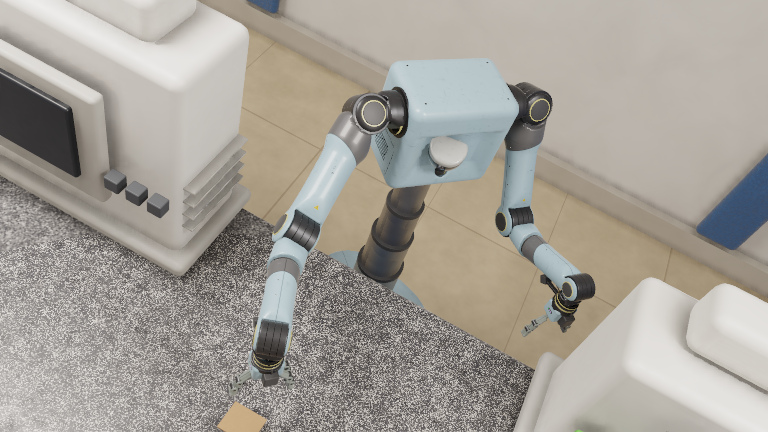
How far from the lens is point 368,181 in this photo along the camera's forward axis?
3358 millimetres

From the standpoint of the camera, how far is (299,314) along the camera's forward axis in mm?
1896

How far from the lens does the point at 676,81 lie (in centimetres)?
305.9

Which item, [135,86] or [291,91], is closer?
[135,86]

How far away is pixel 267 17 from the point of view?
147.58 inches

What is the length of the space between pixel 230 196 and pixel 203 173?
1.004 ft

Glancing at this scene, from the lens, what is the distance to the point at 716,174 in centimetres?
327.1

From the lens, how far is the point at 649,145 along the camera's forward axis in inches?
130.86

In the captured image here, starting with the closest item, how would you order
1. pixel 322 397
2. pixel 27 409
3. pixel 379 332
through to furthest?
1. pixel 27 409
2. pixel 322 397
3. pixel 379 332

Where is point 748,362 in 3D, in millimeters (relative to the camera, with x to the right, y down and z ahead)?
(723, 291, 1368)

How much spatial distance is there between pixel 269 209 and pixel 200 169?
139.4cm

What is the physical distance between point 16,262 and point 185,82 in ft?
2.49

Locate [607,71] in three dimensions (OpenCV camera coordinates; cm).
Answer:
(102.7, -66.4, 316.9)

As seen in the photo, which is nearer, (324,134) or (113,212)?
(113,212)

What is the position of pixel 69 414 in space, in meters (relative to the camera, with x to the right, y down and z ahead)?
(-0.725, 0.458, 1.589)

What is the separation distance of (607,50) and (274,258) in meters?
2.17

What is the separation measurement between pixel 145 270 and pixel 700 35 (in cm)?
239.5

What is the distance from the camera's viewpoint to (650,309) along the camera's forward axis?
148.2 cm

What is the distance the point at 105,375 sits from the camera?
5.461 feet

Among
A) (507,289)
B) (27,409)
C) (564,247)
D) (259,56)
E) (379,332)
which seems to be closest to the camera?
(27,409)

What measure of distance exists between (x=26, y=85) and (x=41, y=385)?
69.1cm

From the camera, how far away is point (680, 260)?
11.635 ft

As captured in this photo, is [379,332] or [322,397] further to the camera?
[379,332]
